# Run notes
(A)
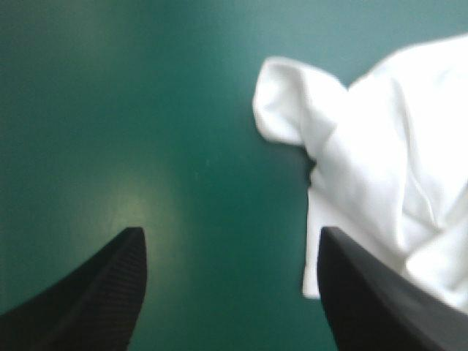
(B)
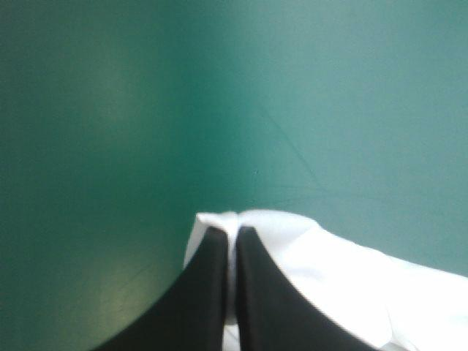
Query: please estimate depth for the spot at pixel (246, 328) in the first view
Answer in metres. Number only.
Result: 0.261
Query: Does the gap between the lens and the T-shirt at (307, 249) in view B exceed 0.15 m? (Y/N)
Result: Y.
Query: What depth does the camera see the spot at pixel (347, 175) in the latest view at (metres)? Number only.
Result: 0.264
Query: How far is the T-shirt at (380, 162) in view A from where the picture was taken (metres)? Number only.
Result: 0.234
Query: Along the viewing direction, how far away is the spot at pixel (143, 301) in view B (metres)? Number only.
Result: 0.263
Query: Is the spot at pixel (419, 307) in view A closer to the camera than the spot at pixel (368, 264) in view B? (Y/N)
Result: Y.
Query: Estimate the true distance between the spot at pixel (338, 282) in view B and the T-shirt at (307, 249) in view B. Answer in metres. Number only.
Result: 0.028
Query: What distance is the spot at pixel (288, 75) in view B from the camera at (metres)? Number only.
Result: 0.289
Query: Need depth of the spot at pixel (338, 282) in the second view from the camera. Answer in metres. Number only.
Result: 0.237
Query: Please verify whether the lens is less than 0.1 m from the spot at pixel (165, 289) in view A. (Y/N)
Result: N.
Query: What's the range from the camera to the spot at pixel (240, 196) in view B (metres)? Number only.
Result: 0.270
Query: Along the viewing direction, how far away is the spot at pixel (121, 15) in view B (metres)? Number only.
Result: 0.322
